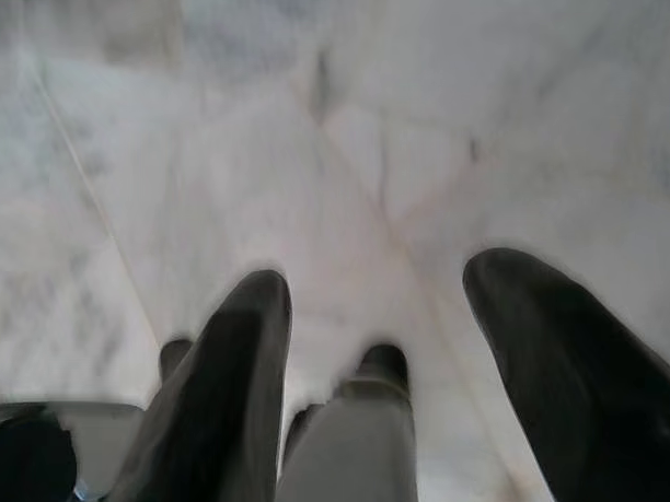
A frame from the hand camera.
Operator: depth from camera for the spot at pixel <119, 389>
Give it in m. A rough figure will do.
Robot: Around 0.68 meters.
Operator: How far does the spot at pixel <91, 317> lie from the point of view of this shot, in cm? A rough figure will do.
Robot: Around 70 centimeters.
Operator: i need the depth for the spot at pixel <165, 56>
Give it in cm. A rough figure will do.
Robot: Around 71 centimeters.
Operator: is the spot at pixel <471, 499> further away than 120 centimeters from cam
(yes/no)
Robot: No.
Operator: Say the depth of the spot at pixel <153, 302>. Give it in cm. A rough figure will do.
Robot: Around 68 centimeters.
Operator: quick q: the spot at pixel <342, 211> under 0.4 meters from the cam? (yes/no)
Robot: No.
